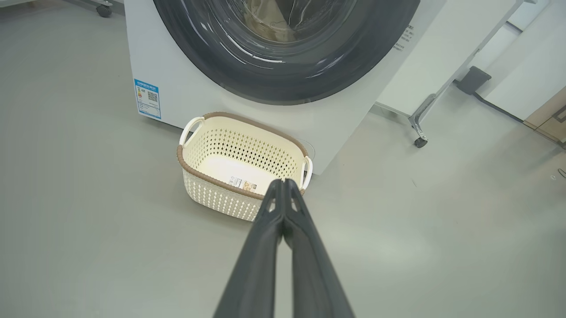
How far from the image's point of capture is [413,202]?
82.1cm

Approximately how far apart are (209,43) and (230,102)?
153mm

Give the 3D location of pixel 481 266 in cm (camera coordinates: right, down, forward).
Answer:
(68.0, 38.4, 70.7)

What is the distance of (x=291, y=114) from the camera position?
1.828 ft

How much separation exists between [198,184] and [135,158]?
0.243 metres

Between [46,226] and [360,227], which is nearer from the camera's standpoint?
[46,226]

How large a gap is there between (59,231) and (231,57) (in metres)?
0.480

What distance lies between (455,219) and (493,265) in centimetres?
18.7

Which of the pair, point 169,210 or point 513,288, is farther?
point 513,288

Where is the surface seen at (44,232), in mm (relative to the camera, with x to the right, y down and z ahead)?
(-453, 147, 380)

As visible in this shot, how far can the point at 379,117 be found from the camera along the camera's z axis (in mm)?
1259

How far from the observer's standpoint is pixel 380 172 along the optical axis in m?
0.881

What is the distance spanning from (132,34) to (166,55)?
0.083 m

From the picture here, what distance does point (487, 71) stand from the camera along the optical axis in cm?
304.8

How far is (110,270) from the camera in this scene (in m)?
0.377

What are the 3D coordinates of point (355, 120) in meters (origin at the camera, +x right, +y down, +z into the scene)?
(0.183, -0.087, 0.544)

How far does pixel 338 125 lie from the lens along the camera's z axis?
1.838 feet

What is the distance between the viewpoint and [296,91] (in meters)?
0.463

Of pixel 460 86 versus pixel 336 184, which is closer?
pixel 336 184

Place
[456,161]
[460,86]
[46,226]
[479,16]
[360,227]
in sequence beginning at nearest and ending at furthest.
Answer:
1. [46,226]
2. [360,227]
3. [479,16]
4. [456,161]
5. [460,86]

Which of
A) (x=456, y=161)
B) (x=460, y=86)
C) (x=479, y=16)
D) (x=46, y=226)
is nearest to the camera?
(x=46, y=226)

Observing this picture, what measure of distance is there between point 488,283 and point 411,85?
915mm

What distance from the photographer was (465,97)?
2.735 meters
